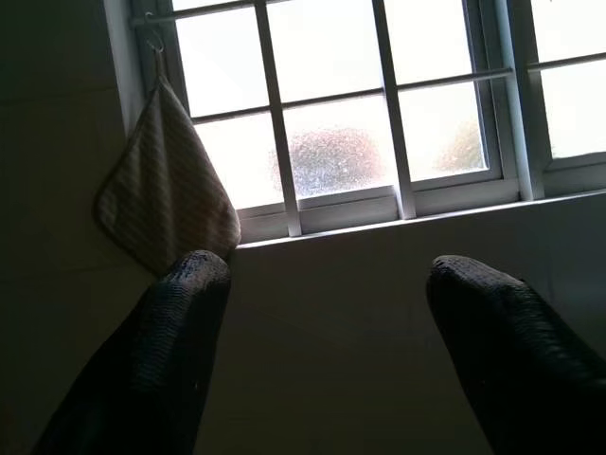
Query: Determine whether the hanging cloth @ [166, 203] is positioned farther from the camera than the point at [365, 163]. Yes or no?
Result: No.
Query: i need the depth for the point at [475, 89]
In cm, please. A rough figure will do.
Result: 61 centimeters, roughly.
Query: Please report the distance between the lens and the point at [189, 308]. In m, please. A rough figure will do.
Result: Estimated at 0.07 meters.
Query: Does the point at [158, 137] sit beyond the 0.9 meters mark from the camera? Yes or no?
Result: No.
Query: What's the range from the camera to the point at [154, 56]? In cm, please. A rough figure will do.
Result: I'd estimate 61 centimeters.
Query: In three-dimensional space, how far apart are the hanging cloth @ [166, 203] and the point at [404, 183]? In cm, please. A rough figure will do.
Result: Around 34 centimeters, point to point.
